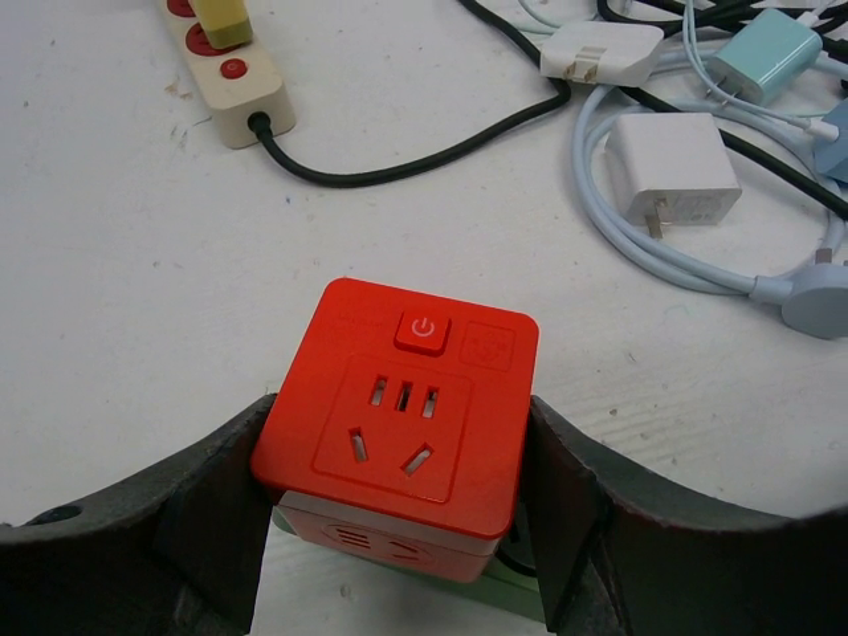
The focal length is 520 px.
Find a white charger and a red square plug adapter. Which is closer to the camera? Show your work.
White charger: at (672, 175), depth ≈ 25.8 cm
Red square plug adapter: at (390, 447), depth ≈ 11.6 cm
Depths: 11.6 < 25.8
Answer: red square plug adapter
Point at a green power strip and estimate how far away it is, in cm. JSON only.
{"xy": [501, 588], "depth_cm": 19.5}
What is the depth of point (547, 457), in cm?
11.7
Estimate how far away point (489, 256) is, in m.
0.269
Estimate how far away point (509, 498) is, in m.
0.112
